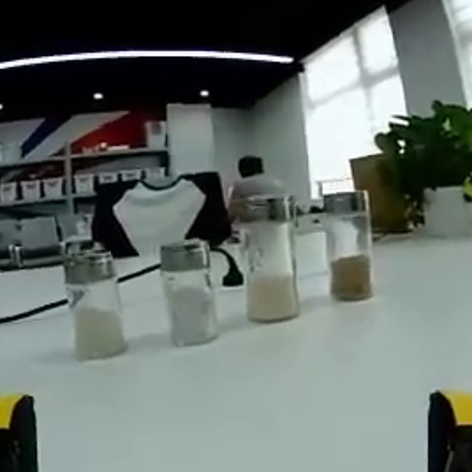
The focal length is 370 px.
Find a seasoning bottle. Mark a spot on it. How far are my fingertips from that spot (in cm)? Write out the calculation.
Where the fingertips would meet: pixel (227, 379), depth ≈ 12.4 cm
Seasoning bottle: pixel (185, 273), depth ≈ 30.2 cm
Forward = object depth - fingertip depth = 30.2 - 12.4 = 17.8 cm
Right of the fingertips ≈ -3.8 cm
Down from the fingertips ≈ -2.0 cm
Straight-line distance = sqrt(forward^2 + right^2 + down^2) = sqrt(17.8^2 + (-3.8)^2 + (-2.0)^2) = 18.3 cm
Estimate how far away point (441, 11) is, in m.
2.13
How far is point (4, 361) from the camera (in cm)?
27.0
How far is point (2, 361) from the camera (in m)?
0.27
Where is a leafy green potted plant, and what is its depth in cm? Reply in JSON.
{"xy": [444, 155], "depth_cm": 79.0}
